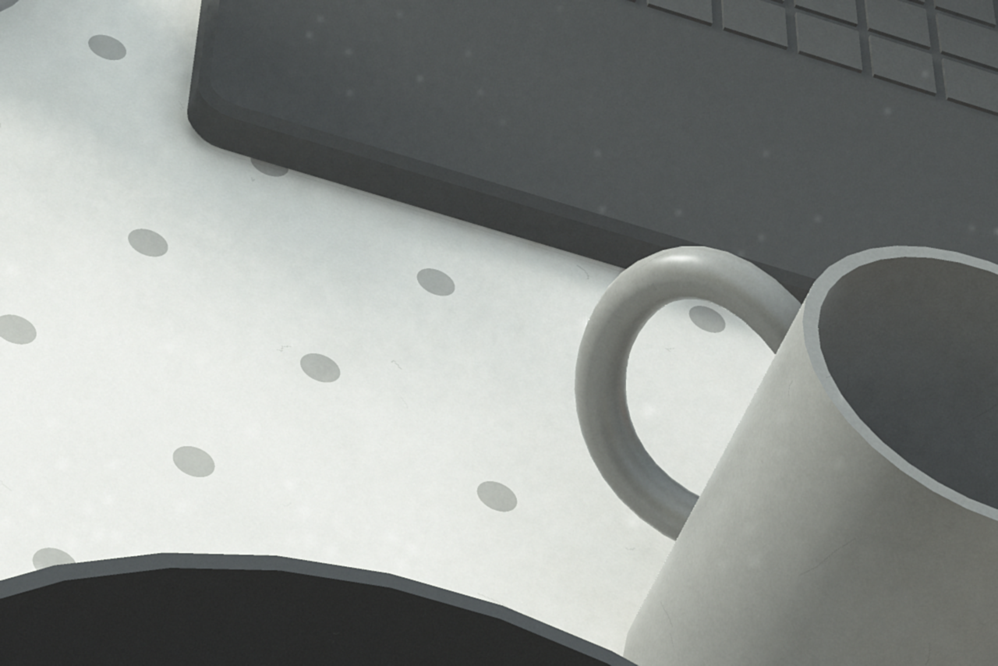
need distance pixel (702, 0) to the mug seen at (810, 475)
0.246m
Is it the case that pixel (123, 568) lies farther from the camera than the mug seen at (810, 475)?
No
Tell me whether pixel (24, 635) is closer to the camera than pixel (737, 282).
Yes
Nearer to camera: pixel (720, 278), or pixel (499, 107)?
Pixel (720, 278)
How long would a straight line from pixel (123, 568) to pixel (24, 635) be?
0.017m
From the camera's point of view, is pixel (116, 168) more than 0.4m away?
Yes
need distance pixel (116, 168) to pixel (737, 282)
0.153m
